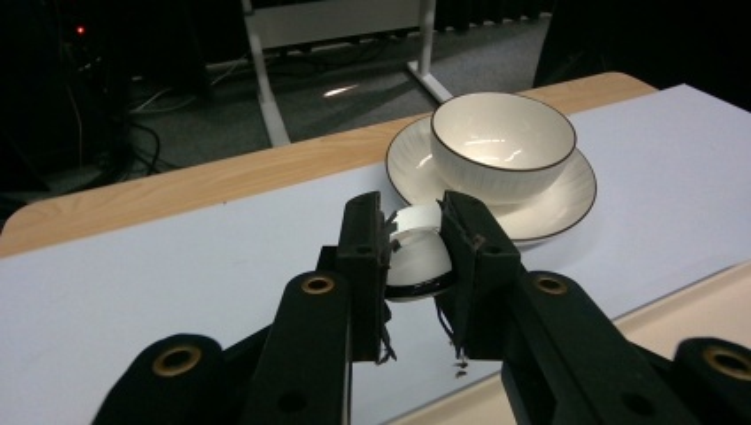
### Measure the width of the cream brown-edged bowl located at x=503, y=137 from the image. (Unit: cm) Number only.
11.0

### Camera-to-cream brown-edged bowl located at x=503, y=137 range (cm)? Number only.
35.4

